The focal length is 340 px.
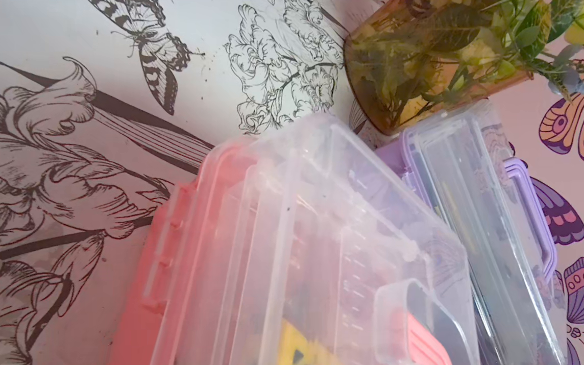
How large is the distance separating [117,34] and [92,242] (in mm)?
128

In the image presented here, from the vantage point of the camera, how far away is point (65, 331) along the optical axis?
151 millimetres

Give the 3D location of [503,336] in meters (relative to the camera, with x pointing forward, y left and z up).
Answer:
(0.321, -0.200, -0.138)

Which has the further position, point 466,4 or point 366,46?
point 366,46

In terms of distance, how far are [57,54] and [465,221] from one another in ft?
1.116

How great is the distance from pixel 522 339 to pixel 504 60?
0.254 m

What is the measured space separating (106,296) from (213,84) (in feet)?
0.547

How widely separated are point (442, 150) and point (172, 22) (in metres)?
0.254

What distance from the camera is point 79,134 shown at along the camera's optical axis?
18.6cm

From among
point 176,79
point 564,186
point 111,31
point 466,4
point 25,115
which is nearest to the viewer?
point 25,115

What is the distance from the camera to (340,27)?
477mm

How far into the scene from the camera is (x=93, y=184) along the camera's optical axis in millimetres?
182

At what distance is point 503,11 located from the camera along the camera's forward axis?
0.345 meters

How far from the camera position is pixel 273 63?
34.1 cm

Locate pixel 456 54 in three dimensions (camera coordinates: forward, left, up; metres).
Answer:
(0.384, -0.172, 0.124)

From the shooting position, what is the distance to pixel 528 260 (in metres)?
0.335

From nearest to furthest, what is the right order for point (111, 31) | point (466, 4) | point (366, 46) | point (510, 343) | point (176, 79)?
point (111, 31) < point (176, 79) < point (510, 343) < point (466, 4) < point (366, 46)

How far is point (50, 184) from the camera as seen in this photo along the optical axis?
167 mm

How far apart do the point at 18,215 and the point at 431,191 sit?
31.8cm

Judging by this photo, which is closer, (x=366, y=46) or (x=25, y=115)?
(x=25, y=115)

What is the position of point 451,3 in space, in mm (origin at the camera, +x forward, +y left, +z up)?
(372, -159, 166)

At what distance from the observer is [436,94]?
1.393ft

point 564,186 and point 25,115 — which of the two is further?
point 564,186
